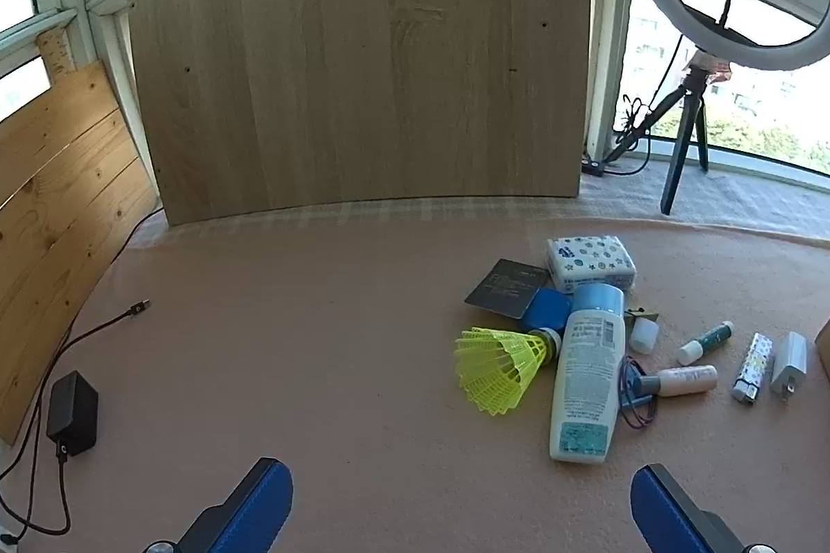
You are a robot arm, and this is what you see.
gripper aperture needed for the white lotion bottle near x=584, y=405 in millimeters?
Roughly 44 millimetres

Give me the depth of the yellow shuttlecock near x=495, y=362. Use millimeters.
Roughly 290 millimetres

what depth is the white lotion bottle near x=584, y=405 at
Use millimeters.
Roughly 273 millimetres

